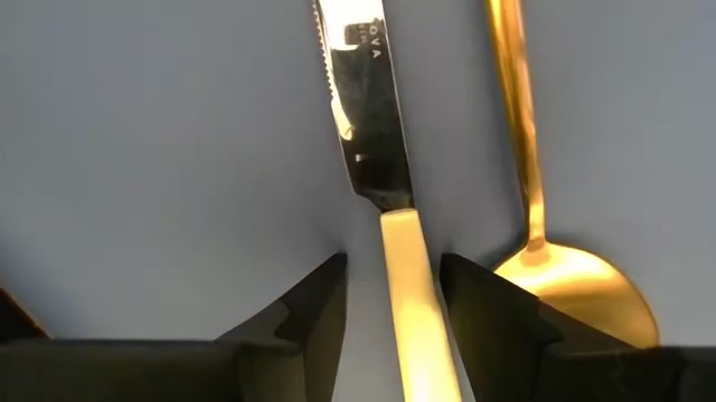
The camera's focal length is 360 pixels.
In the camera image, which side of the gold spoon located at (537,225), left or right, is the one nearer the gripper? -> left
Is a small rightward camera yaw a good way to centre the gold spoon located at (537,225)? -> yes
